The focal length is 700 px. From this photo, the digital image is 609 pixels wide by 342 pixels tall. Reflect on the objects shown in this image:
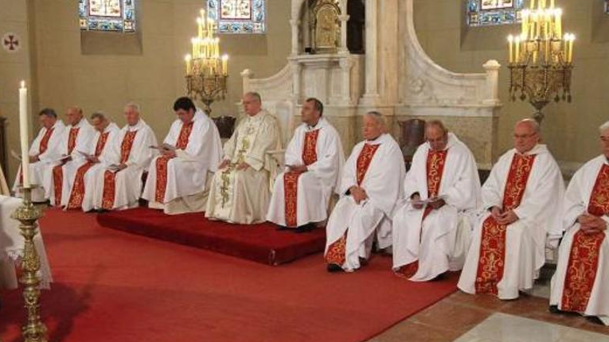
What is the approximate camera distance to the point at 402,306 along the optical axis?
550cm

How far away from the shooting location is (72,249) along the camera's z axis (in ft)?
24.7

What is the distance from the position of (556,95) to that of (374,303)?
204 inches

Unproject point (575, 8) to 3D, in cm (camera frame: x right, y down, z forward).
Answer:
(430, -259, 1120)

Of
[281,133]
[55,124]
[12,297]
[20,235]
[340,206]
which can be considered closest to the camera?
[20,235]

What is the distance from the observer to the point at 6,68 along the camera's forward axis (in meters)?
12.0

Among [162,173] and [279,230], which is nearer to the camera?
[279,230]

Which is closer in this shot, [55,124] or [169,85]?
[55,124]

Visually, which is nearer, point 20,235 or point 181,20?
point 20,235

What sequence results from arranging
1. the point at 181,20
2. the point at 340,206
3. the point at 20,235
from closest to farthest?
the point at 20,235 < the point at 340,206 < the point at 181,20

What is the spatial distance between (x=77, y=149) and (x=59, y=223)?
178cm

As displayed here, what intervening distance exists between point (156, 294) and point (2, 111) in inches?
299

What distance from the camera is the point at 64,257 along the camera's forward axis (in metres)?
7.11

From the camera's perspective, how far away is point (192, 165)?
30.1 feet

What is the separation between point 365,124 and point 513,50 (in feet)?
13.1

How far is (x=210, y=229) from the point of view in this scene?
7.76m

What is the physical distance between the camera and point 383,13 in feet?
33.2

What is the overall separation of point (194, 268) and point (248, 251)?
0.59 metres

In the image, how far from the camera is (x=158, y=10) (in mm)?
13841

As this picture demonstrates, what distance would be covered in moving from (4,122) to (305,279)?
7639 mm

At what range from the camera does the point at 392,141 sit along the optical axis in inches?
281

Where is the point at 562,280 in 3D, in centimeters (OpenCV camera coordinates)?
(192, 82, 525)

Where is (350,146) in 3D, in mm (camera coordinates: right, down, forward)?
(682, -359, 10344)
